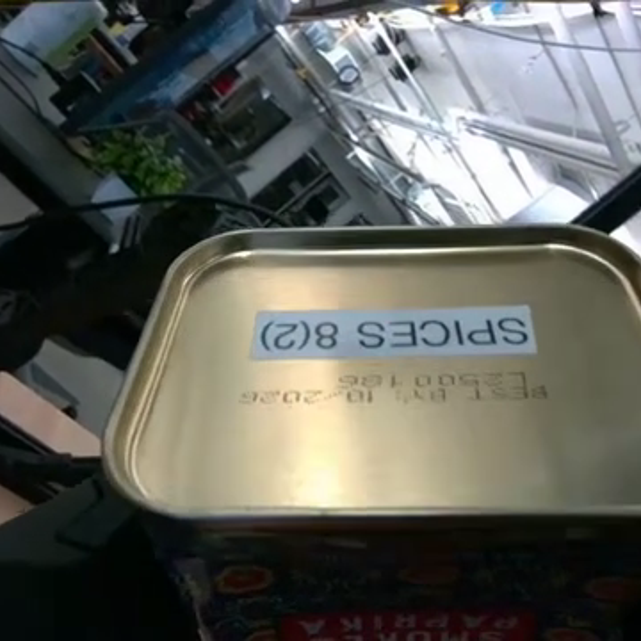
- To be horizontally centred in the wrist-camera photo, does the tin at (422,446) need to move right or left? Return JSON.
- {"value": "left"}
- Toward the tin at (422,446), how far does the white sticker at (463,330) need to go in each camera direction: left/right, up/down, forward/back? (Unit: inches) Use signs: + is left and up and forward. Return JSON.
- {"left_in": 0.3, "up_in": -0.5, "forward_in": -0.4}
